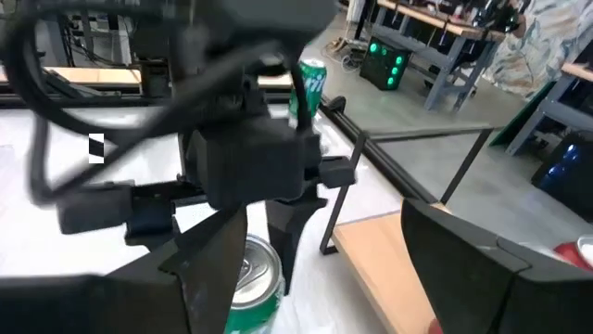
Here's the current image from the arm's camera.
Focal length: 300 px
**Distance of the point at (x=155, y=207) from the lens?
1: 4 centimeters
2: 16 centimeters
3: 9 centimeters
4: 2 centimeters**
2

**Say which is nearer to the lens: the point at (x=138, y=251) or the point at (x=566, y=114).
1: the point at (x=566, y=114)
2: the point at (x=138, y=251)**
2

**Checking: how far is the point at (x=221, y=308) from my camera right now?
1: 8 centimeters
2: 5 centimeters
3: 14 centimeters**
1

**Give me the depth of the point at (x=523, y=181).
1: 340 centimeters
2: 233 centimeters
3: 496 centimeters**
2

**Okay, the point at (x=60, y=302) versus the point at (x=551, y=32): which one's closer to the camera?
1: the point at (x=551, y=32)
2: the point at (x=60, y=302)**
2

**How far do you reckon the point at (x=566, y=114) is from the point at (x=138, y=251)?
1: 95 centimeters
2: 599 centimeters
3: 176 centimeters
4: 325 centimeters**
4

